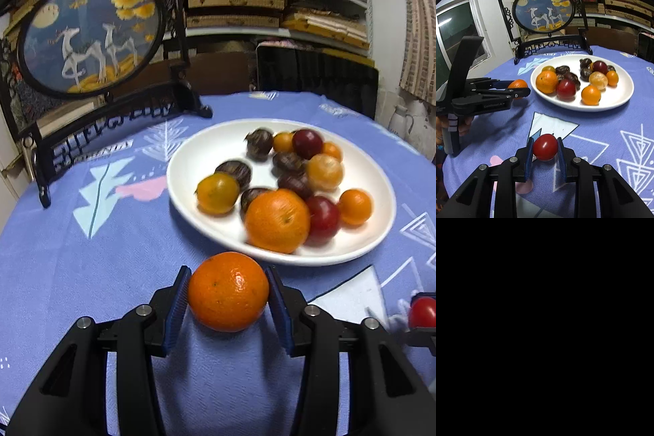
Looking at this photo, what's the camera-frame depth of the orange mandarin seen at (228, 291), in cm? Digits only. 9.4
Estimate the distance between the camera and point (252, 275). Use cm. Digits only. 10.1
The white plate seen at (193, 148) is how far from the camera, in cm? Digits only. 24.8
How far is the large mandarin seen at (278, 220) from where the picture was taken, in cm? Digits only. 12.6
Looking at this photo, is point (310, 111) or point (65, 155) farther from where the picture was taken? point (310, 111)
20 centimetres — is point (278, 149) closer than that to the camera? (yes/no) no
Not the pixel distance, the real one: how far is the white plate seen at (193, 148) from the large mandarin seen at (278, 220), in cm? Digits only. 16.6
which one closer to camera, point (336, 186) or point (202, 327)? point (202, 327)
